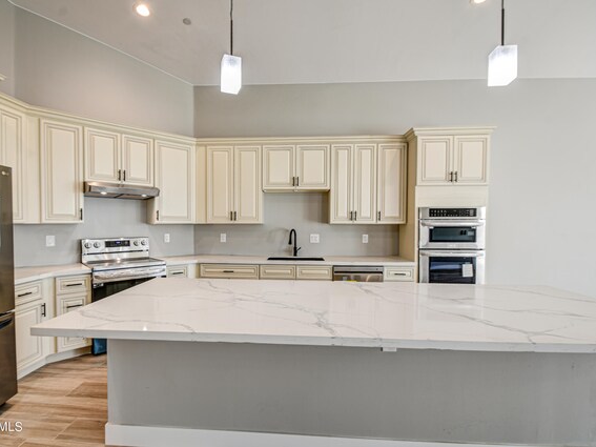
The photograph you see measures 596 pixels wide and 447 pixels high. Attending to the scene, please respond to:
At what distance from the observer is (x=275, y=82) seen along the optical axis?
13.0 ft

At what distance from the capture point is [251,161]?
147 inches

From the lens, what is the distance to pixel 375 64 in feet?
11.9

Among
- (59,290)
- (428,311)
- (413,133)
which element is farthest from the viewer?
(413,133)

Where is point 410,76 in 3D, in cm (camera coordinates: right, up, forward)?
(140, 184, 386)

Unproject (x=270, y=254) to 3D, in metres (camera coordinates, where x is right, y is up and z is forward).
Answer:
(-0.38, -0.42, 4.09)

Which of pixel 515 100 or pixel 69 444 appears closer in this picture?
pixel 69 444

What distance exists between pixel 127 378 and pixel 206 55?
3.32 m

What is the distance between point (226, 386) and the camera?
1639 mm

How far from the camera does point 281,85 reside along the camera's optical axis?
4002mm

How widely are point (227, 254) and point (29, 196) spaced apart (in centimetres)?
217

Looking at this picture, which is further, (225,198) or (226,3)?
(225,198)

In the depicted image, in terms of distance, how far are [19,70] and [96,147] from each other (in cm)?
93

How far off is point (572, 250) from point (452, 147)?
2.12 m

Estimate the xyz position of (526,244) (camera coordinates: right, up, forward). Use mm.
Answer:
(2838, -264, 3916)

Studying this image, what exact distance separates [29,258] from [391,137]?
4.06 metres

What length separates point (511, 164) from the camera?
12.8 ft

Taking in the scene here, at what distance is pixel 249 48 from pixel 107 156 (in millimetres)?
1922

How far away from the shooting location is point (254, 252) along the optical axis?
13.4ft

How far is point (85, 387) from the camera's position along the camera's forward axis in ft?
7.56

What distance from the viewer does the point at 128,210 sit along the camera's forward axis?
11.5 feet

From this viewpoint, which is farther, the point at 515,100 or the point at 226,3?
the point at 515,100

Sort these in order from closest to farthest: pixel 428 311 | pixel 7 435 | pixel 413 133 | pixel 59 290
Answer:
pixel 428 311
pixel 7 435
pixel 59 290
pixel 413 133
